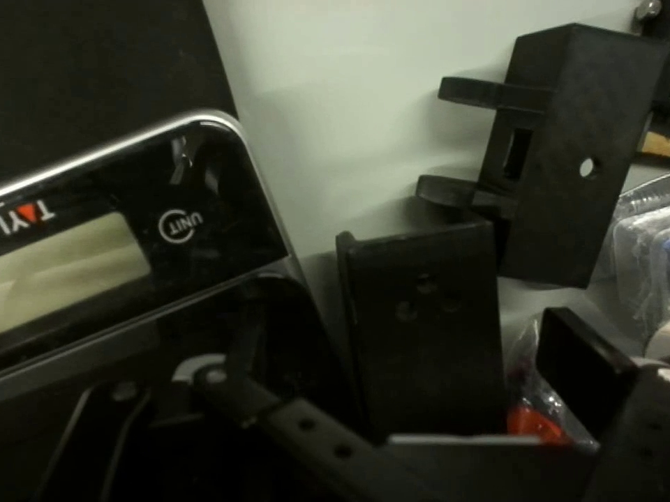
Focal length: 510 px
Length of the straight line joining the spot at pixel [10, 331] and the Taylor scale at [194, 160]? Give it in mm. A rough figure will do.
Approximately 78 mm.
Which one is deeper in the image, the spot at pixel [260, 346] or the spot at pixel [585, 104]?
I'd go with the spot at pixel [585, 104].
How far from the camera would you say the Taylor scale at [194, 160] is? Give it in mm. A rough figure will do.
I'd estimate 146 mm.
